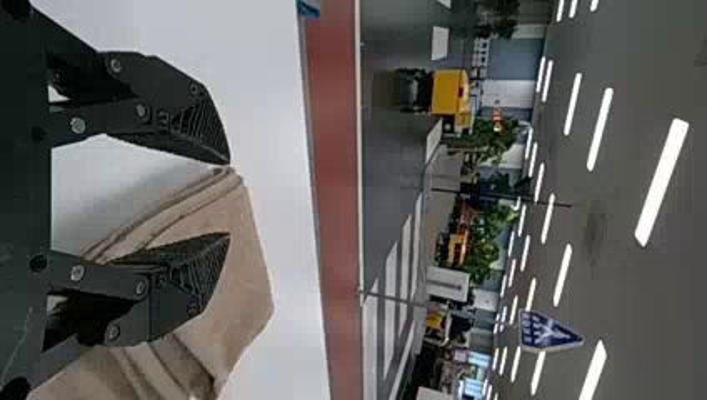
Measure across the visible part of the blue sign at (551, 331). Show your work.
Real size ≈ 44.6 cm
Opposite edges: (519, 331), (572, 331)
Size in pixels = 572 − 519 = 53 px
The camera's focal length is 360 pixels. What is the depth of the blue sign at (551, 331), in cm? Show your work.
Distance = focal length × real size ÷ size in pixels = 360 × 44.6 ÷ 53 = 302.9 cm
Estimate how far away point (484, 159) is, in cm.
883.2
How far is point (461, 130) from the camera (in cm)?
886.7
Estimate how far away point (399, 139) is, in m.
4.79
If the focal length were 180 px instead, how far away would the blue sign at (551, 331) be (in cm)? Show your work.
Distance = focal length × real size ÷ size in pixels = 180 × 44.6 ÷ 53 = 151.5 cm
